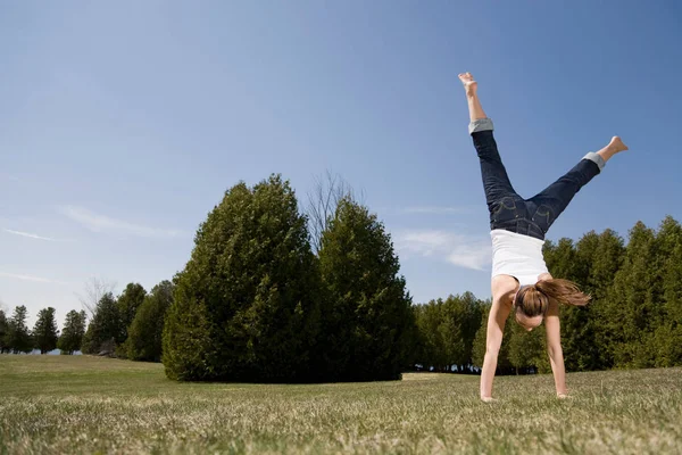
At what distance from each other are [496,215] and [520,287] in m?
0.94

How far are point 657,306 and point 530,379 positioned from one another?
57.4ft

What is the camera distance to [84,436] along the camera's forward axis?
3.45 metres

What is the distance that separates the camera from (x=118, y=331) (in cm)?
6162

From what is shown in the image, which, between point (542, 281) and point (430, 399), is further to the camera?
point (430, 399)

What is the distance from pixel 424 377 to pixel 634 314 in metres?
13.4

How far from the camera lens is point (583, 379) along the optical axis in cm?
1341

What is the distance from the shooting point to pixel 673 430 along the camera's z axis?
2.83 metres

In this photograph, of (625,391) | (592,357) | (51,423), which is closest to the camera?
(51,423)

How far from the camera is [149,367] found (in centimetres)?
3534

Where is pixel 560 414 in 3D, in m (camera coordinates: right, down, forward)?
(1.64, 1.40, 3.84)

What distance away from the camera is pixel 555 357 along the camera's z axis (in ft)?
18.7

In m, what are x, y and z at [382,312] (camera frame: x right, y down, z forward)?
(2.16, 4.40, 26.70)

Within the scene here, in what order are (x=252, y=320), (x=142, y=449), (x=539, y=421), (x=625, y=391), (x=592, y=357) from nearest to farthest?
(x=142, y=449), (x=539, y=421), (x=625, y=391), (x=252, y=320), (x=592, y=357)

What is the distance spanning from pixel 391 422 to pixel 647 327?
30.8 meters

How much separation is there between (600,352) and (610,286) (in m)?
4.25

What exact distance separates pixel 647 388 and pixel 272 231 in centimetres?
1844

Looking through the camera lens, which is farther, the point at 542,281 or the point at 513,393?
the point at 513,393

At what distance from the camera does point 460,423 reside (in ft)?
11.8

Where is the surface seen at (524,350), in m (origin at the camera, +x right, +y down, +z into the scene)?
(13.88, 9.32, 38.84)

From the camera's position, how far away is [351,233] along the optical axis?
2770 centimetres

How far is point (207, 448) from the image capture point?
9.34 feet

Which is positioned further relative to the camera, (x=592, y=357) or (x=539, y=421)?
(x=592, y=357)
